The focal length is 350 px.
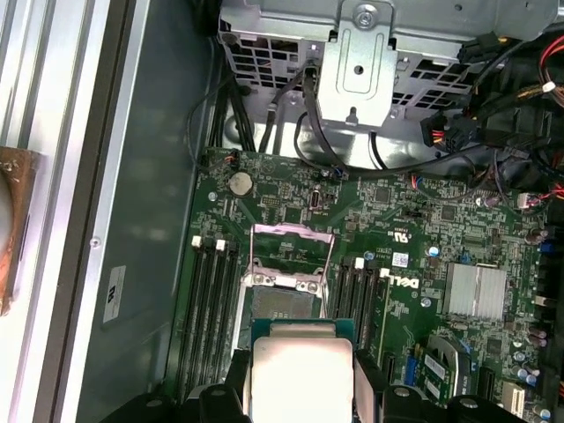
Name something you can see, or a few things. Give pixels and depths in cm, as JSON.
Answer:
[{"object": "motherboard", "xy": [396, 212], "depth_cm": 30.2}]

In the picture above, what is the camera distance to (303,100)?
32.3 centimetres

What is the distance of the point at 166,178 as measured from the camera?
0.801 ft

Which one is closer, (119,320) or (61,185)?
(119,320)

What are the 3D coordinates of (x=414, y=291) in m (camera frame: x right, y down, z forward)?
(0.113, 0.064, 0.296)

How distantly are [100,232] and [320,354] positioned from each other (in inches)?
4.36

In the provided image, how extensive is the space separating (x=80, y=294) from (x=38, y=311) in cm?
23.0

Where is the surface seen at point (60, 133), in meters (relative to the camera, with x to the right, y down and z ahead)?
(-0.218, -0.081, 0.338)

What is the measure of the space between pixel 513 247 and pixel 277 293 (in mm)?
206

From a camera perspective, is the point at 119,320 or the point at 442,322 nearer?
the point at 119,320

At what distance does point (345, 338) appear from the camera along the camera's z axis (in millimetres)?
146

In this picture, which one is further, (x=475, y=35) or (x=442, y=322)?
(x=442, y=322)

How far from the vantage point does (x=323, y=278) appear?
0.963 feet

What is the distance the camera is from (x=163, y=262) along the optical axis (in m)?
0.265

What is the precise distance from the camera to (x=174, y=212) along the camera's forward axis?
0.888 ft

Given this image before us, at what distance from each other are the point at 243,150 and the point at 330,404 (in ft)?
0.759

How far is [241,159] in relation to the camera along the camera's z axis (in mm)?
309

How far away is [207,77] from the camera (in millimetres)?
304
